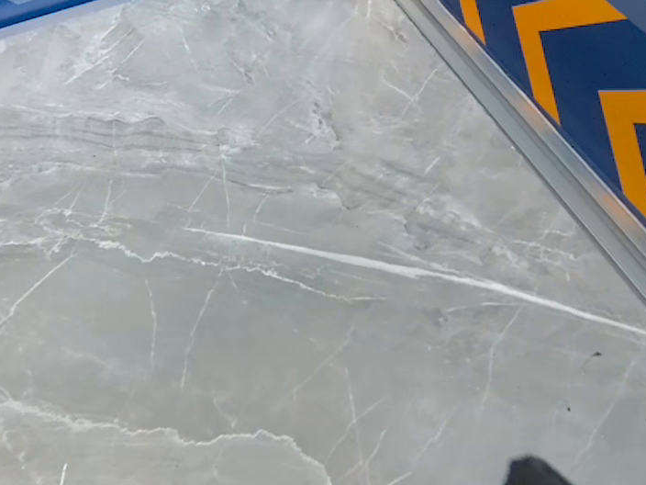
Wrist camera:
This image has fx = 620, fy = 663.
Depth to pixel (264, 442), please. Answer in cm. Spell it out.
Twenty-nine centimetres.
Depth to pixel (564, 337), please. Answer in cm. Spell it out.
Thirty-two centimetres.
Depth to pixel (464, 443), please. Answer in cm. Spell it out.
Twenty-nine centimetres.
